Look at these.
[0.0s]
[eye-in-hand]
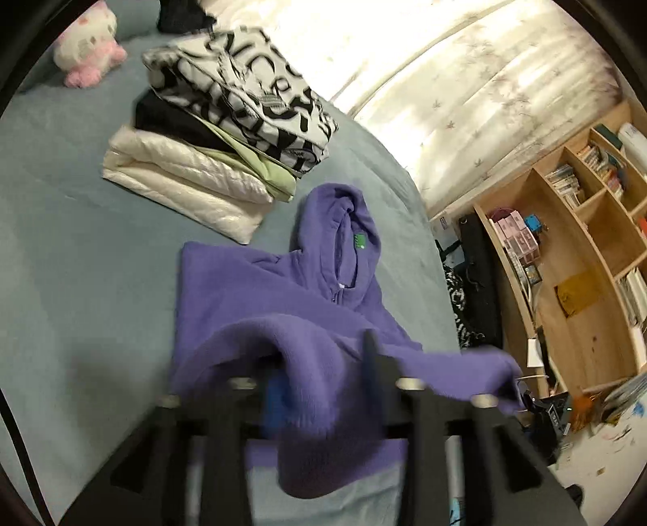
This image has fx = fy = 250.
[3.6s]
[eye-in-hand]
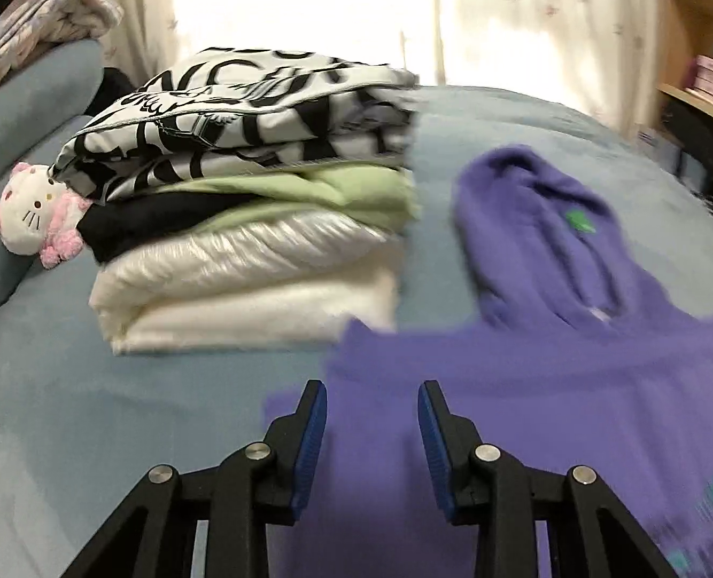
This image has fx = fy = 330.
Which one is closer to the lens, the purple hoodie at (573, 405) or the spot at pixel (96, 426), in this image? The purple hoodie at (573, 405)
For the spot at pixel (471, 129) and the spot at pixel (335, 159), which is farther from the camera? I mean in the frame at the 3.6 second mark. The spot at pixel (471, 129)
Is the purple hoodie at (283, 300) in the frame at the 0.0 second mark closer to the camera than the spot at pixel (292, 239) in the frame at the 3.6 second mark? No
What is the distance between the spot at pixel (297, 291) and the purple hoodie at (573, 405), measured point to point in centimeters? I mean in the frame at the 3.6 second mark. Approx. 19.8 centimeters
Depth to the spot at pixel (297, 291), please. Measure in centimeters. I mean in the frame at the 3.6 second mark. Approx. 24.2 centimeters
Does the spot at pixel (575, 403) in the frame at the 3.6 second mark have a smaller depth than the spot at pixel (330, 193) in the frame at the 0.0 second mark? Yes
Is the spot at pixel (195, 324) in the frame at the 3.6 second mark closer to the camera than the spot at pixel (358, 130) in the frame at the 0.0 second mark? Yes
